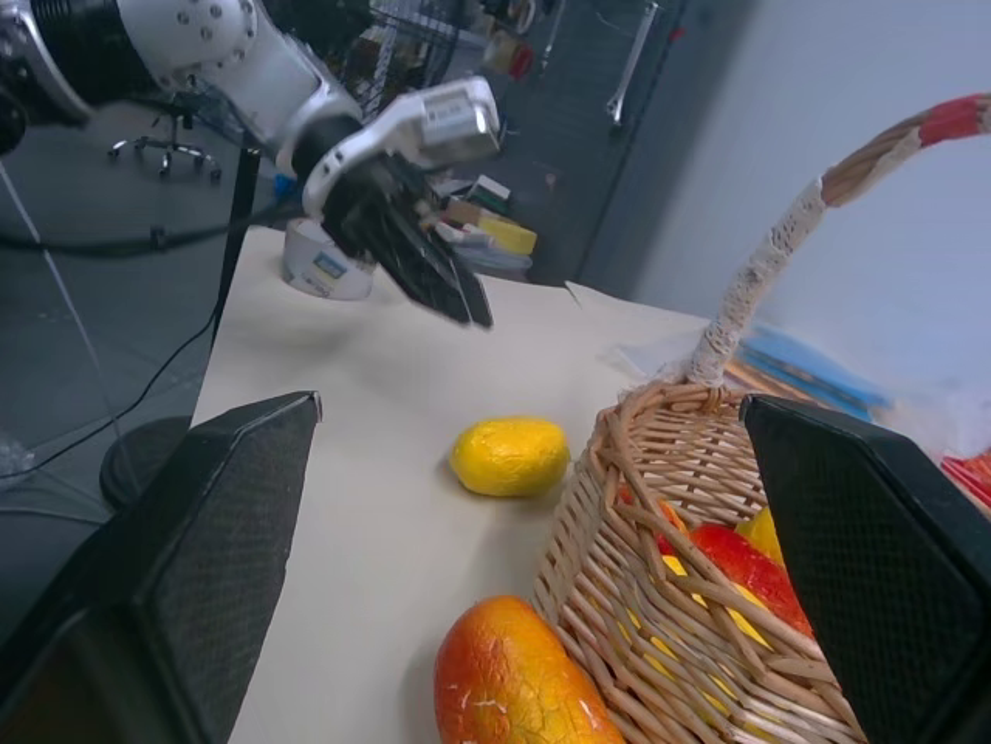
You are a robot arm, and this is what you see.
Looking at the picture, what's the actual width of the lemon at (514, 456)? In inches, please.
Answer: 1.7 inches
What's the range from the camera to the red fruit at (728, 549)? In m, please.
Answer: 0.290 metres
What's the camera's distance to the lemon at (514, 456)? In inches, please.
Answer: 13.2 inches
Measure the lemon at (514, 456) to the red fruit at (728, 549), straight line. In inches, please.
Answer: 4.6 inches
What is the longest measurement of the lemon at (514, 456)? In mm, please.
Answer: 69 millimetres
